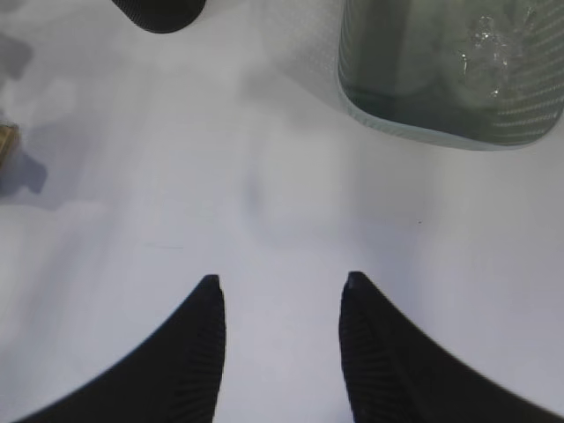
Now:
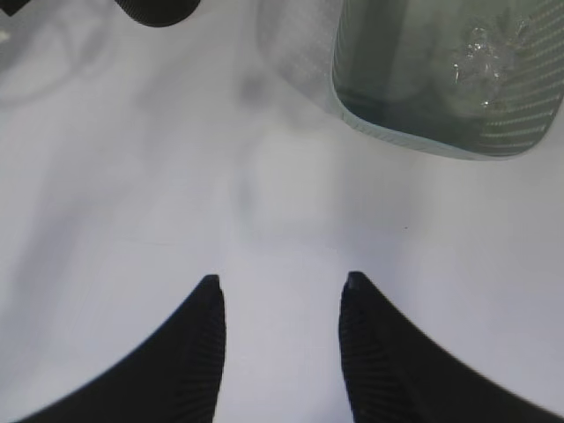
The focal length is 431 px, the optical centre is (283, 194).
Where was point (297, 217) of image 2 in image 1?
[309, 215]
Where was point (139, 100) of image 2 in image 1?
[148, 106]
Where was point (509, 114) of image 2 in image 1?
[521, 102]
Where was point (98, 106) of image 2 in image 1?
[108, 114]
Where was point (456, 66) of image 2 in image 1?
[463, 56]
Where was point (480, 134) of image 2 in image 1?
[492, 124]
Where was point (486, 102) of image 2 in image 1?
[496, 91]
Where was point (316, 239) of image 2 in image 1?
[330, 237]
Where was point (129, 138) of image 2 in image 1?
[140, 145]
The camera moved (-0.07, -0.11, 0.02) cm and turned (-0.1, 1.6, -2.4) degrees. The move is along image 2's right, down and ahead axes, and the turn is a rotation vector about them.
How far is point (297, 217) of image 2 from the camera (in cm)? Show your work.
In image 1: (309, 215)
Lens distortion: small
Corrected for the turn = (309, 215) rotated by (0.1, -1.6, 2.4) degrees = (296, 215)
Disparity in y = 215 - 217 = -2 px, too small to triangulate
Depth ≈ 37.2 cm
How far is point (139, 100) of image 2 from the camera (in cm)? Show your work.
In image 1: (148, 106)
Lens distortion: small
Corrected for the turn = (148, 106) rotated by (0.1, -1.6, 2.4) degrees = (138, 99)
Disparity in x = 138 - 139 = -1 px, too small to triangulate
Depth ≈ 38.1 cm
